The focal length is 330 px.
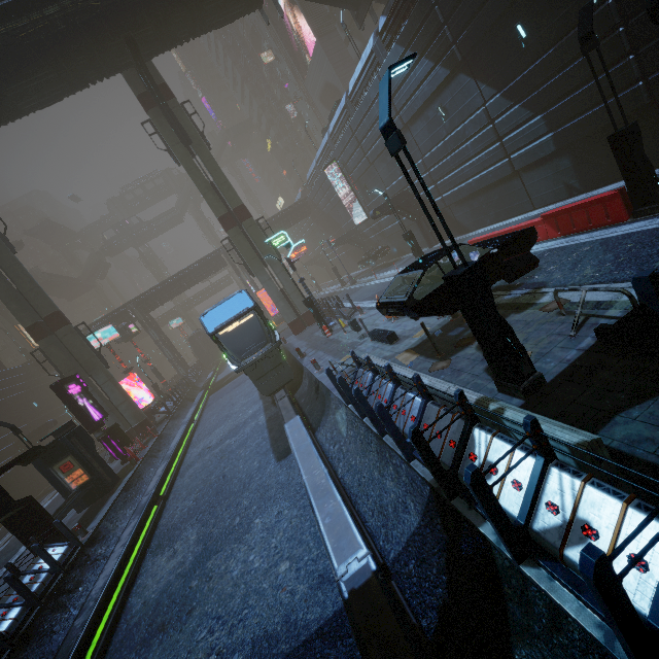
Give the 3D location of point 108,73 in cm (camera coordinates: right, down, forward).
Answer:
(-1351, -1565, 2016)

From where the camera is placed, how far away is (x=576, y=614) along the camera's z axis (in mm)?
2932

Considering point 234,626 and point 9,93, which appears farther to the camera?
point 9,93

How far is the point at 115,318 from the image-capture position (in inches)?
1598

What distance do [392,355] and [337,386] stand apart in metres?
2.60

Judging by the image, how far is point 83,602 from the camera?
878 centimetres

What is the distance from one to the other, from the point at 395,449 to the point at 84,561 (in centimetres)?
1186

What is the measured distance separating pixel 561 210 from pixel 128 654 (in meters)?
17.2

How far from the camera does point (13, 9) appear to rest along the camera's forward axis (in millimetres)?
15242

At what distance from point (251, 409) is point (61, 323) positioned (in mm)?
14008

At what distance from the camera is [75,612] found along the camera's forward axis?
933 cm

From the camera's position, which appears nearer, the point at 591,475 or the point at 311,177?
the point at 591,475

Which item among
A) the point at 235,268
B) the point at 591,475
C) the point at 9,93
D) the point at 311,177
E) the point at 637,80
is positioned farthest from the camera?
the point at 235,268

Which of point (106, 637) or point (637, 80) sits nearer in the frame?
point (106, 637)

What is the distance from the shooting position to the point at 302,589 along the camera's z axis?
6.20 meters

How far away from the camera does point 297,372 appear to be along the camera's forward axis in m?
18.4

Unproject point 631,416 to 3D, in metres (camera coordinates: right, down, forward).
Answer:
(3.95, 1.14, 4.31)

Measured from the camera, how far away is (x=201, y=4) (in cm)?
1956

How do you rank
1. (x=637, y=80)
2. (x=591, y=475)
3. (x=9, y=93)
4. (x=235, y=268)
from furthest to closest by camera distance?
(x=235, y=268) → (x=9, y=93) → (x=637, y=80) → (x=591, y=475)

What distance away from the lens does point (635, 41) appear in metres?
10.9

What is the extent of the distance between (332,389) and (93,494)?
13.6m

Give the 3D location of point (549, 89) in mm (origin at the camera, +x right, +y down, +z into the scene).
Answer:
(9158, -10016, 13727)

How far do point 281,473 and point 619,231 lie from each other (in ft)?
40.6
